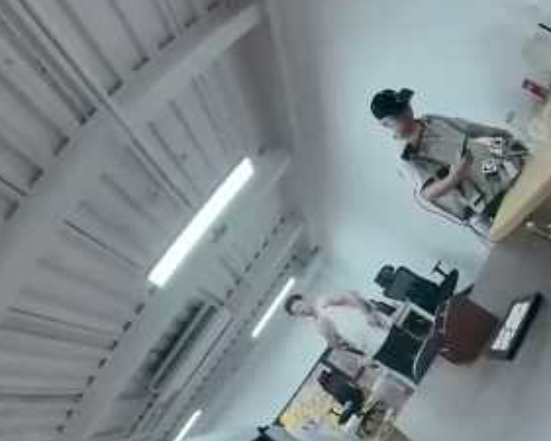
I'm trying to figure out how much farther back the surface at (199, 136) is than the surface at (465, 424). Any idea? Reply in plain English.
The surface at (199, 136) is farther from the camera than the surface at (465, 424) by 2.28 meters.
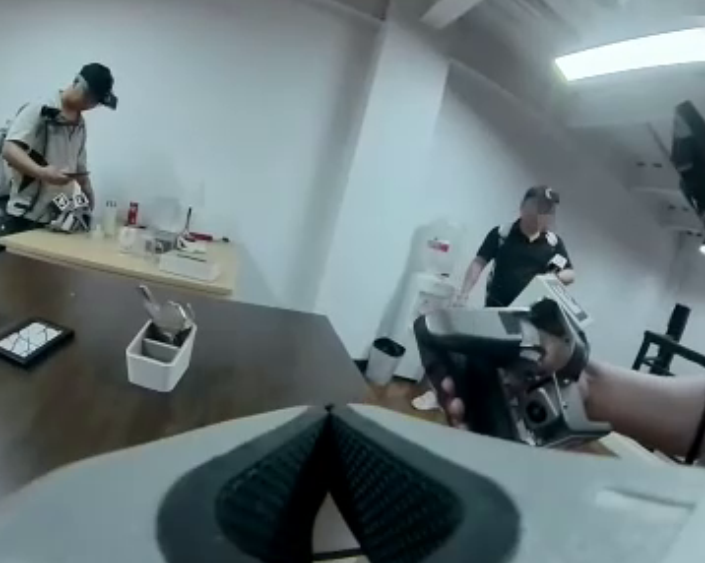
I'm trying to figure out how much farther back the surface at (373, 197) is than the container at (160, 353). Any idea? Reply in plain English.
The surface at (373, 197) is farther from the camera than the container at (160, 353) by 1.52 meters.
